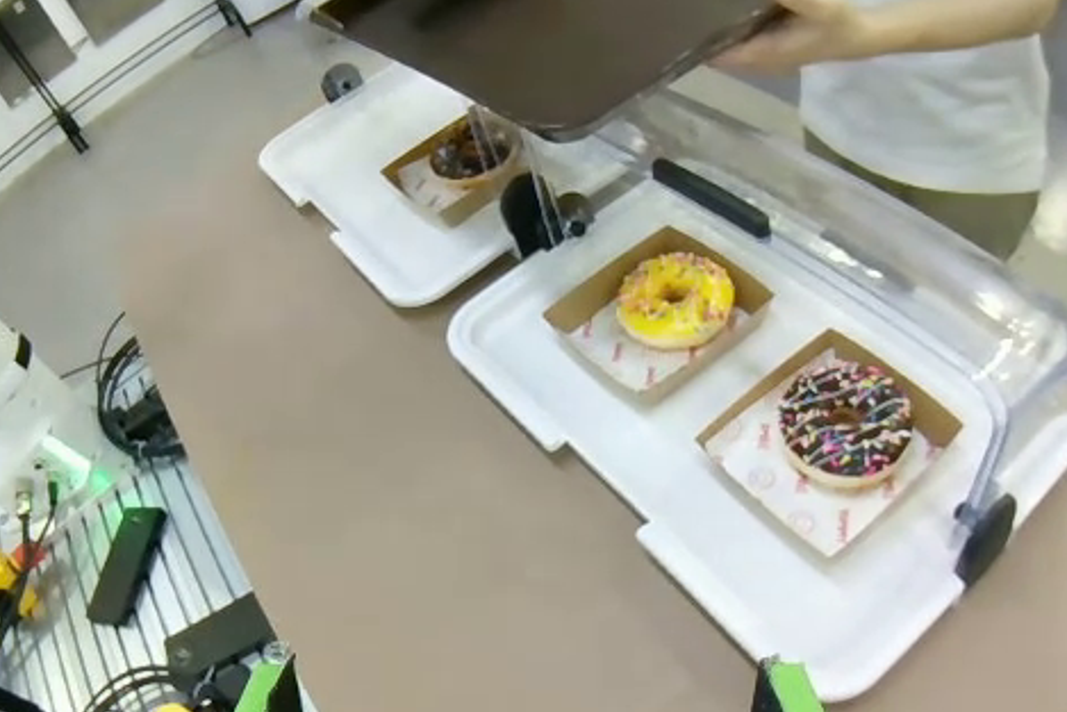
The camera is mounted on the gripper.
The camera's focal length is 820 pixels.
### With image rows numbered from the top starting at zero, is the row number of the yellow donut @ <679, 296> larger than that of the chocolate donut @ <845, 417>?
No.

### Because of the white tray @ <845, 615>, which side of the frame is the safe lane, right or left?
Left.

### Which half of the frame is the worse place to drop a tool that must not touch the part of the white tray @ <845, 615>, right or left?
Right.

